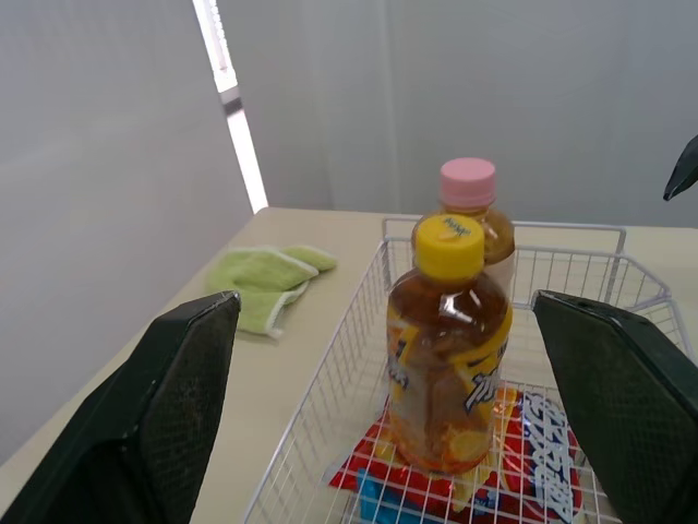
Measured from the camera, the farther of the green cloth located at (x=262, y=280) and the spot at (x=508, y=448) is the green cloth located at (x=262, y=280).
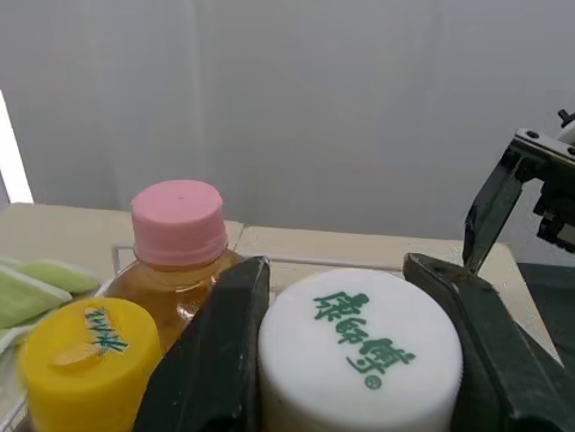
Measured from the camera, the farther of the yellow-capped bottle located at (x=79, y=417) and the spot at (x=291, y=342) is the yellow-capped bottle located at (x=79, y=417).
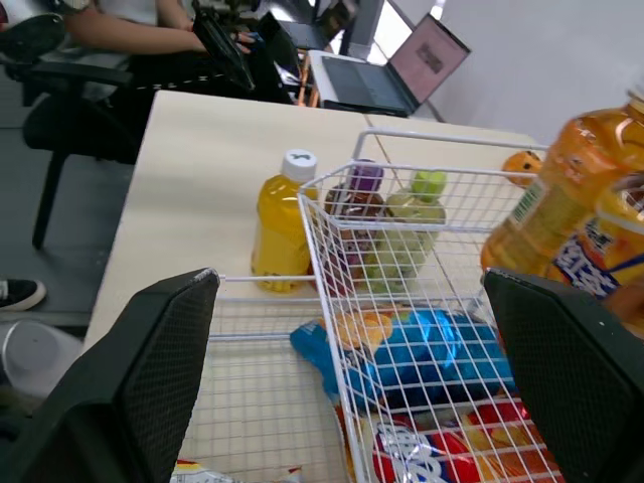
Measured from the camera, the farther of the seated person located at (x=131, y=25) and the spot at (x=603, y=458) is the seated person located at (x=131, y=25).
